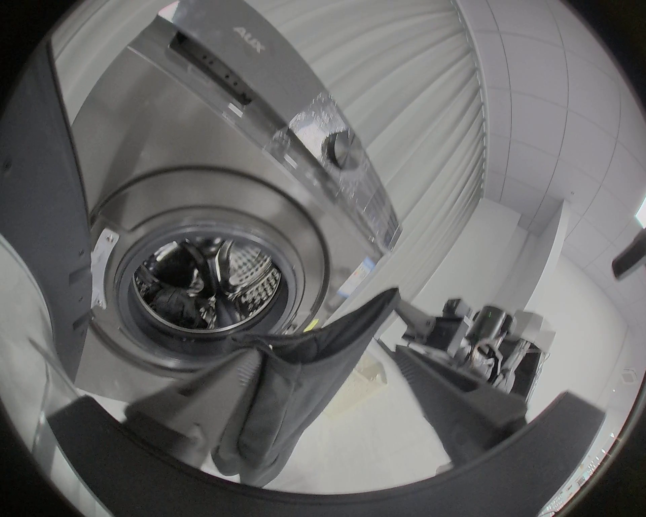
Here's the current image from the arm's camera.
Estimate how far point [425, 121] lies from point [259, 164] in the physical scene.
1.159 meters.
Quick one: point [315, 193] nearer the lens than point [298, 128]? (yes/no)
No.
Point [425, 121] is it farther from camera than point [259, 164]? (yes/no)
Yes.
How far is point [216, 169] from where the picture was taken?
0.166 meters.
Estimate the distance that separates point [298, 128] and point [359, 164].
0.122 meters.
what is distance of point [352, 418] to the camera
0.842 meters.
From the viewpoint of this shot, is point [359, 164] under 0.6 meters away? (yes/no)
Yes.
